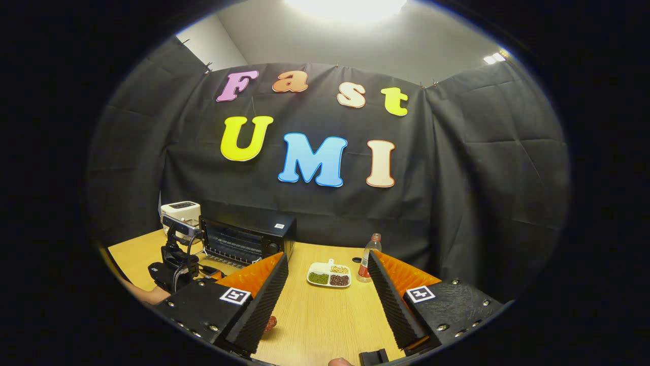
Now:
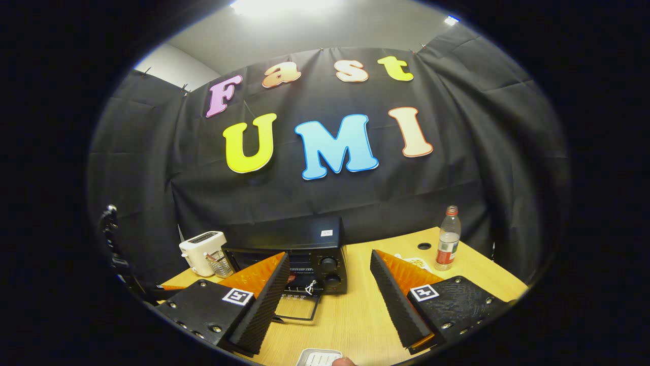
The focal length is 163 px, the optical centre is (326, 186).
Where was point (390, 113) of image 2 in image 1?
[369, 143]
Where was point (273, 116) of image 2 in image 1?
[270, 119]
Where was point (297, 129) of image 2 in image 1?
[286, 136]
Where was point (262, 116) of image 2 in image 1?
[261, 116]
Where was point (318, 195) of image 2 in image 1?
[286, 196]
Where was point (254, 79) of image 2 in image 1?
[268, 79]
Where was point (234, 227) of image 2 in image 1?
[209, 202]
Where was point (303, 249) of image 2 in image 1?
[258, 232]
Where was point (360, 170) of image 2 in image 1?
[325, 185]
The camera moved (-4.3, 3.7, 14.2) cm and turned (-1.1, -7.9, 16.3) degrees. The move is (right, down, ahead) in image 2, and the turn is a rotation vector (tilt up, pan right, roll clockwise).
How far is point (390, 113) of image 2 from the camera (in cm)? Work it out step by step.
In image 1: (369, 143)
Lens distortion: too large to triangulate
Depth by eye ≈ 66.4 cm
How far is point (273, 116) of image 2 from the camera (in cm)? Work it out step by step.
In image 1: (270, 119)
Lens distortion: too large to triangulate
Depth by eye ≈ 71.0 cm
